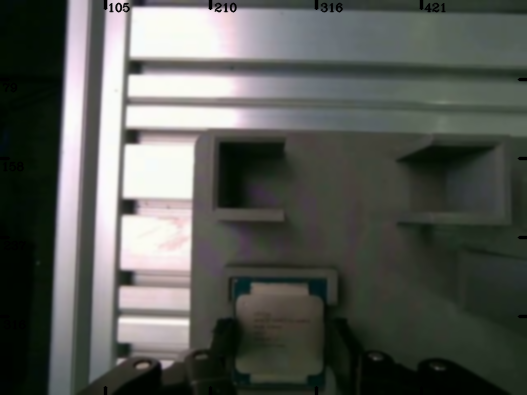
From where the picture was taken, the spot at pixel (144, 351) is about 180 millimetres away.
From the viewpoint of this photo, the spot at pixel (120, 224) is 182 millimetres away.
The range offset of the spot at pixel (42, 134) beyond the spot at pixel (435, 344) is 854 millimetres.
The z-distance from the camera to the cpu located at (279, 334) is 155 millimetres.
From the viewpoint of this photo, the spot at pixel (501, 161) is 133 millimetres away.
